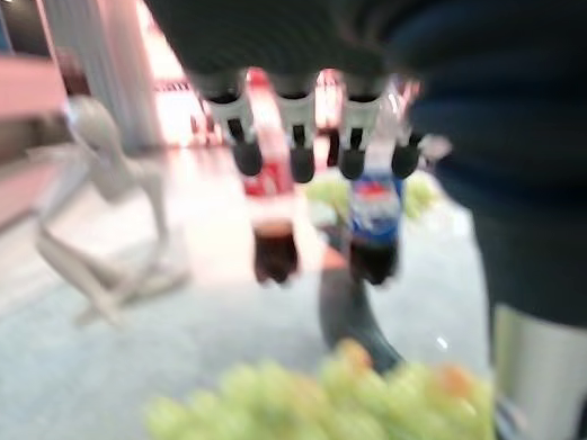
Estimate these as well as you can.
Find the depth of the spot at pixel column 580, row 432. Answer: 6.4 centimeters
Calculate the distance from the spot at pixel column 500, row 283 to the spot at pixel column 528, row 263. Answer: 0.9 centimeters
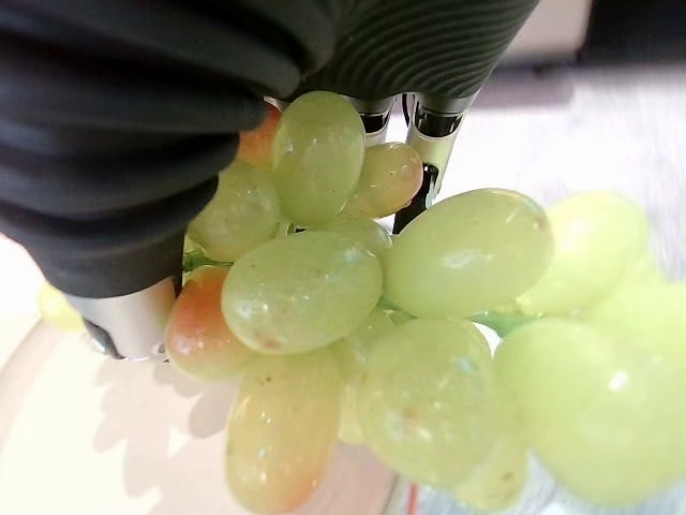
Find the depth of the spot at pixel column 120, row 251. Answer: 6.1 centimeters
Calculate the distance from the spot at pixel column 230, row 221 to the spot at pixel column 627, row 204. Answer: 12.3 centimeters
